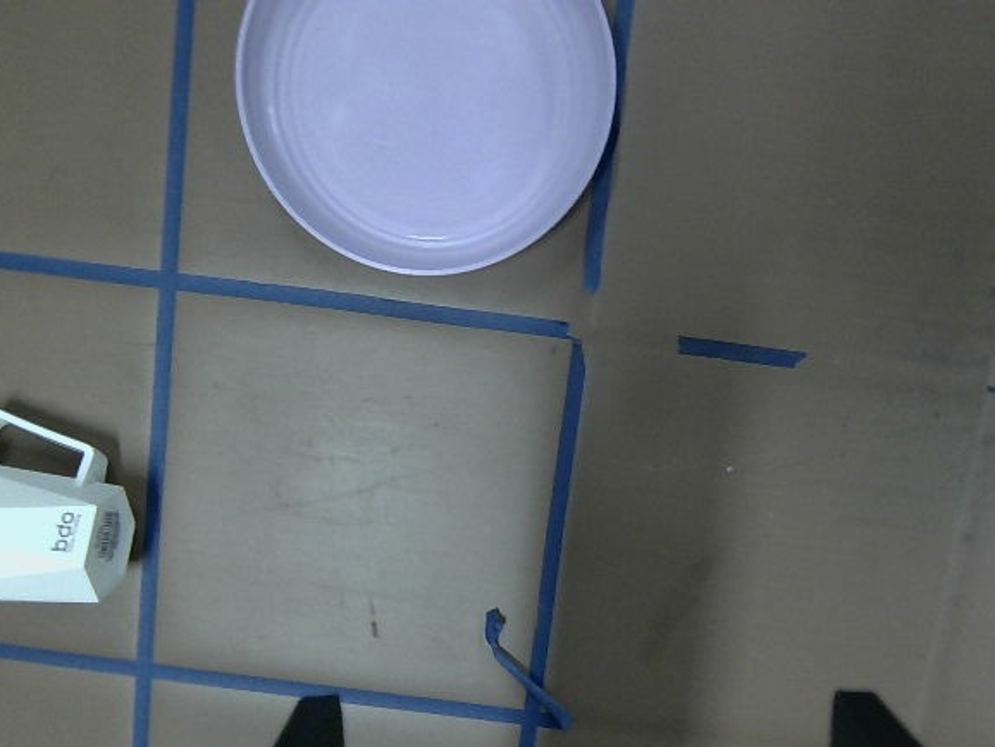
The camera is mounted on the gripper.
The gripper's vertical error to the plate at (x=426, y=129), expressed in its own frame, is 185 mm up.
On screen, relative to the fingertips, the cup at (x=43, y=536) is higher.
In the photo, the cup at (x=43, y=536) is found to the left of the gripper.
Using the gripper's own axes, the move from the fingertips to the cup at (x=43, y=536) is 267 mm to the left, 32 mm down and 254 mm forward.
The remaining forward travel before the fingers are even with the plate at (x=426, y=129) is 301 mm.
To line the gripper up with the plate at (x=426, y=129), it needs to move 70 mm to the left.
